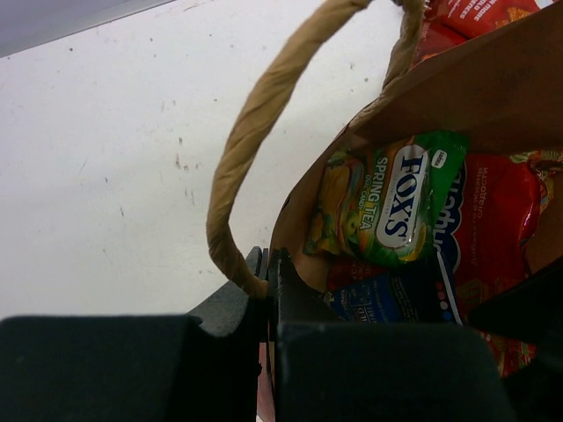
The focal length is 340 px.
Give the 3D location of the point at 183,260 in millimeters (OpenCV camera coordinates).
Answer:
(-125, 56, 411)

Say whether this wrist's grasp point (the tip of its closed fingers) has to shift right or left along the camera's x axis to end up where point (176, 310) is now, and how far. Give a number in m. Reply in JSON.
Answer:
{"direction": "left", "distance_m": 0.122}

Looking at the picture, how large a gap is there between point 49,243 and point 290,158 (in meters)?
0.32

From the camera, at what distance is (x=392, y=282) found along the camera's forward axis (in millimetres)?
274

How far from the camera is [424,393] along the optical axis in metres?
0.03

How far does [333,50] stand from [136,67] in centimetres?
26.4

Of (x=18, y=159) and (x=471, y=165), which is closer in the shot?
(x=471, y=165)

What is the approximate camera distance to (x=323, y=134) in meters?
0.43

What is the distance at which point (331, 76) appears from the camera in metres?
0.45

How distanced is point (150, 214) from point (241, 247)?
4.72 inches

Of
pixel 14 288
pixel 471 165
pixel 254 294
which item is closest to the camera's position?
pixel 254 294

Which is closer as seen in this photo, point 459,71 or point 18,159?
point 459,71

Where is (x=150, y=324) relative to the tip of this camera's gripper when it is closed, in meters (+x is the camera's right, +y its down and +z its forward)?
(-0.005, -0.013, -0.115)

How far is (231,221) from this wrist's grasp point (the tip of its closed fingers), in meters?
0.28

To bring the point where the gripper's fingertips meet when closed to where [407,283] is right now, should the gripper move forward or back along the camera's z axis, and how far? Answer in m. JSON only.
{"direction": "forward", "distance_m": 0.116}

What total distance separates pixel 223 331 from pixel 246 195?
1.180 feet

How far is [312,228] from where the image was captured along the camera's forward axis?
36.8 cm

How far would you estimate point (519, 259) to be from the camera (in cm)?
22.6

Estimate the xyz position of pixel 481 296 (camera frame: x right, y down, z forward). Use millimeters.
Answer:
(150, 64, 261)

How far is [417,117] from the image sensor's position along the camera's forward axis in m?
0.28

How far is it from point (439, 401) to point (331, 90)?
0.45 metres

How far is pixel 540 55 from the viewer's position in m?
0.18

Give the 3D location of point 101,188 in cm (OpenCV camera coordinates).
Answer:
(-23.3, -3.2, 42.7)

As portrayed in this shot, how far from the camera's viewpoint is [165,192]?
1.393 feet

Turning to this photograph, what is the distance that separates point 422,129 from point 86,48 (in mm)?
449

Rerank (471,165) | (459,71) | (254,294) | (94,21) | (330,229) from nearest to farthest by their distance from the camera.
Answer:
(254,294)
(459,71)
(471,165)
(330,229)
(94,21)

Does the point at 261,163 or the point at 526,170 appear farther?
the point at 261,163
